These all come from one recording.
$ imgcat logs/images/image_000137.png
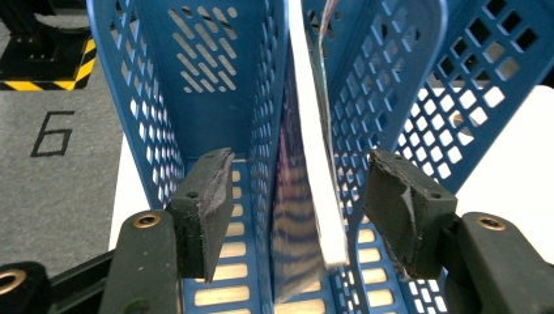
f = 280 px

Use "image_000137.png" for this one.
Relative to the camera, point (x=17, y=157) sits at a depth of 100.8 cm.
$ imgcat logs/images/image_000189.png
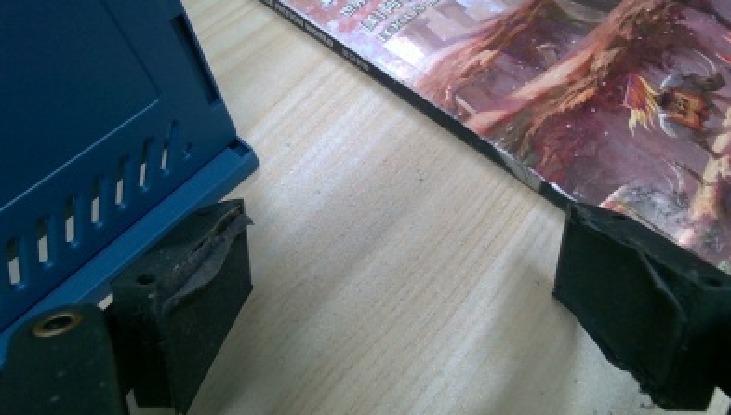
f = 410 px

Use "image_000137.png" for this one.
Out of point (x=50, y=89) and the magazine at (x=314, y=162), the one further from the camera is point (x=50, y=89).
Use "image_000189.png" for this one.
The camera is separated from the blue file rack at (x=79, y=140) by 8.6 cm.
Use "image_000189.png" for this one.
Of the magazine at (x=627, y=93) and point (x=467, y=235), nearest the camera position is point (x=467, y=235).
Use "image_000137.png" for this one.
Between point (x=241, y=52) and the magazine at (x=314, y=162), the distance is 18.0 cm.
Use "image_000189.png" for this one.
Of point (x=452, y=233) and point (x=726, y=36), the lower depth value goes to point (x=452, y=233).
